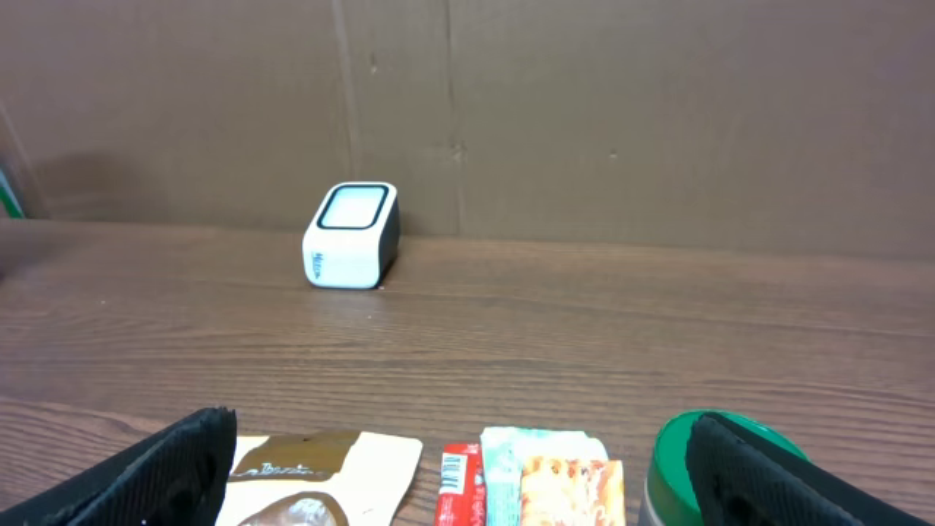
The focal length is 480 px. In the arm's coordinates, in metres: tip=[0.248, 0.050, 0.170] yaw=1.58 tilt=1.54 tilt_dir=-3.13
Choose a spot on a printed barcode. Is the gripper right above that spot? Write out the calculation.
Printed barcode: pixel (453, 460)
Spot straight below the gripper: below the image
Error right in the image ≈ -0.015 m
Error up in the image ≈ 0.146 m
Image right, in the arm's axes = (cos(yaw), sin(yaw)) = (cos(1.58), sin(1.58)) = (-0.009, 1.000)
Image up, in the arm's axes = (-sin(yaw), cos(yaw)) = (-1.000, -0.009)
Move = error right · image right + error up · image up = -0.015 · (-0.009, 1.000) + 0.146 · (-1.000, -0.009) = (-0.146, -0.016) m
New position = tip + move = (0.248, 0.050) + (-0.146, -0.016) = (0.102, 0.034) m
Length of the move = √((-0.146)² + (-0.016)²) = 0.147 m
Lined up (within 0.02 m)? 0.147 ≥ 0.02, so no
